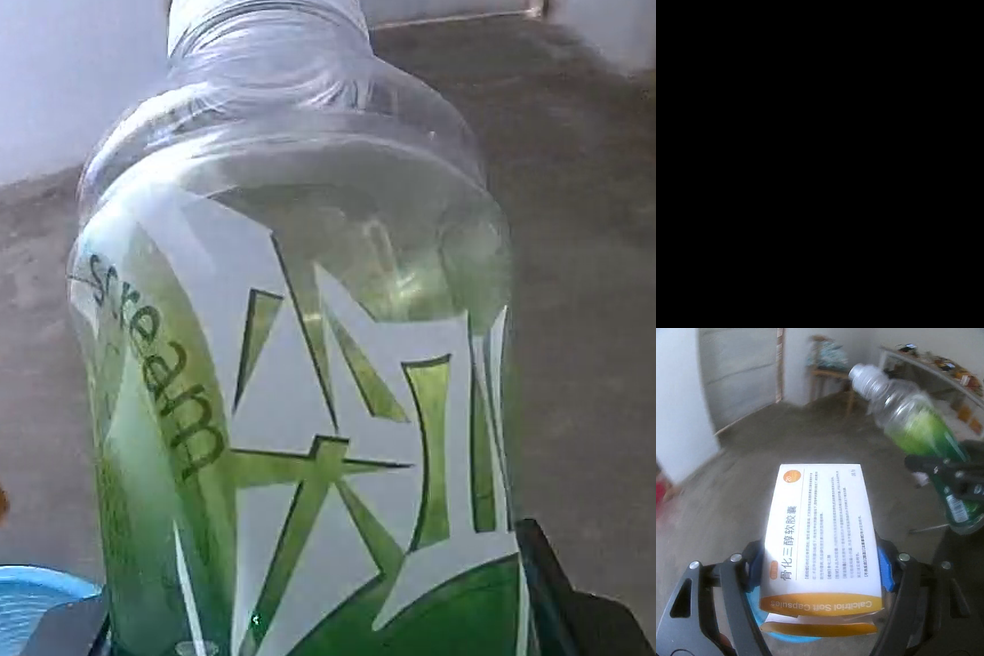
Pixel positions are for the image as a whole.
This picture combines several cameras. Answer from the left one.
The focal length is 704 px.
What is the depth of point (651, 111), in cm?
114.6
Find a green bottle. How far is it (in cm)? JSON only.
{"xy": [329, 531], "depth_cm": 8.0}
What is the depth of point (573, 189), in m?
0.984
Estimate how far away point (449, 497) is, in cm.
8.5
